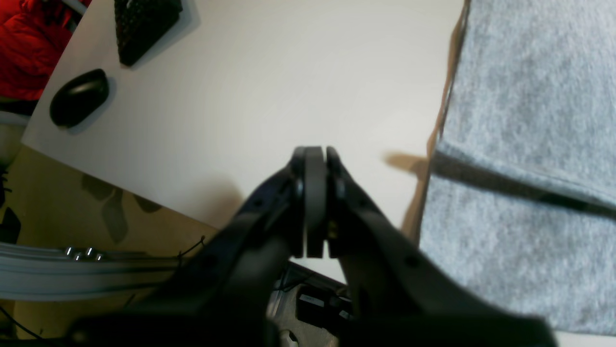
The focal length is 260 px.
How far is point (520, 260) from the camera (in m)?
0.154
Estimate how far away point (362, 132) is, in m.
0.221
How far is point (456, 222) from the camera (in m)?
0.172
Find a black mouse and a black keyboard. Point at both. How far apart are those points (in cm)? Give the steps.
Black mouse: at (79, 96), depth ~ 40.8 cm
Black keyboard: at (144, 24), depth ~ 37.6 cm
Offset across the image ~ 15.6 cm
Depth offset = 40.8 - 37.6 = 3.2 cm
Distance = sqrt(offset across the image**2 + depth offset**2) = sqrt(15.6**2 + 3.2**2) = 15.9 cm
